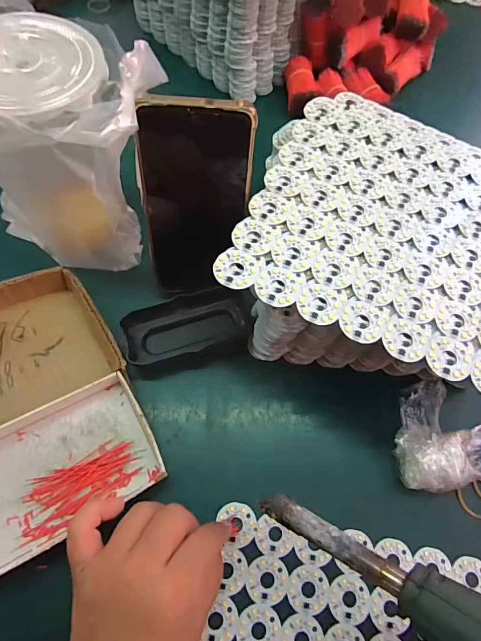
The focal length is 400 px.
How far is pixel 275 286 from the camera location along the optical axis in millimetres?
273

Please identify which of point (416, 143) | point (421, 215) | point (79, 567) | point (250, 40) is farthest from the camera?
point (250, 40)

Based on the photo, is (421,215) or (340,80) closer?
(421,215)

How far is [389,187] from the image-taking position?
1.063 ft

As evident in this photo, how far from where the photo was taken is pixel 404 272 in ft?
0.941

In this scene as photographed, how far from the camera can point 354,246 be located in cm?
29.4

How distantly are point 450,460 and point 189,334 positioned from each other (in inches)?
9.47

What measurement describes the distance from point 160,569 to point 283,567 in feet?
0.348

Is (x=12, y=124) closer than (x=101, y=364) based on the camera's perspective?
Yes

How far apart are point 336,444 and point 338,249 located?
0.161 m

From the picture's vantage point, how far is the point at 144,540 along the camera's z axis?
0.238m

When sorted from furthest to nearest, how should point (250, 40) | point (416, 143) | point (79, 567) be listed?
point (250, 40), point (416, 143), point (79, 567)

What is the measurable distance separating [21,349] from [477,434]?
38.8cm

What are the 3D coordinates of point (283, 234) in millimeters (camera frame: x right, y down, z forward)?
(32, -62, 294)

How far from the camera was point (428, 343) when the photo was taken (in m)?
0.261

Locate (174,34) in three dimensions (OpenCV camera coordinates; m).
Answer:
(-0.083, -0.363, 0.528)

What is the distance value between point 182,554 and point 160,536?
0.057 ft

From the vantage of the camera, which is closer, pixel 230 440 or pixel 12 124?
pixel 12 124

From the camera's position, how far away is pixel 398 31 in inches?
20.33

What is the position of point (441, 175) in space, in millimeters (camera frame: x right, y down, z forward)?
(170, -122, 333)

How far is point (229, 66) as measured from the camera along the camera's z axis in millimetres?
489

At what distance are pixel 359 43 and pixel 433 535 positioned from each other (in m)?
0.547

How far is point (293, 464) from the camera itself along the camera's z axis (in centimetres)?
31.9
